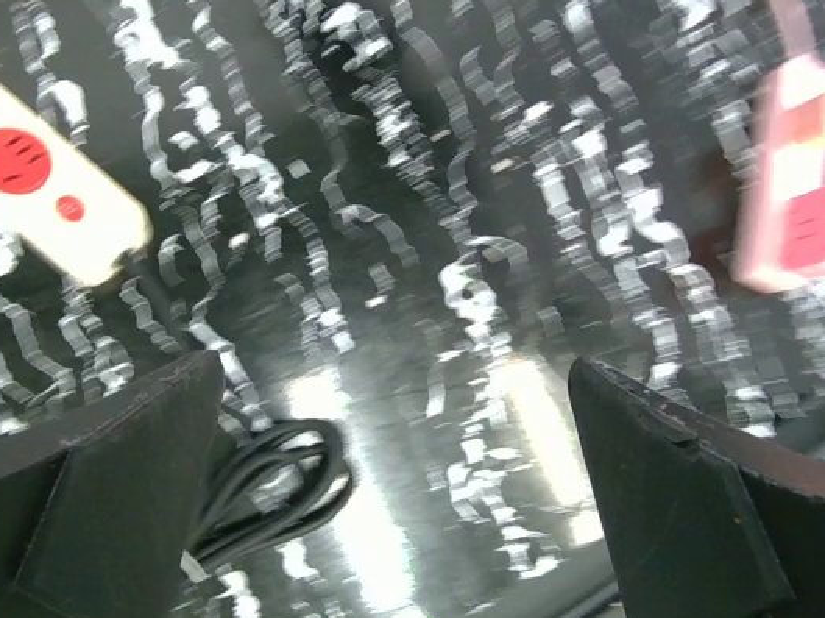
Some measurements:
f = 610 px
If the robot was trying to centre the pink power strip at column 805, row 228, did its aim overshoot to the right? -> no
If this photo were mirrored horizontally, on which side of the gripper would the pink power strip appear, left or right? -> left
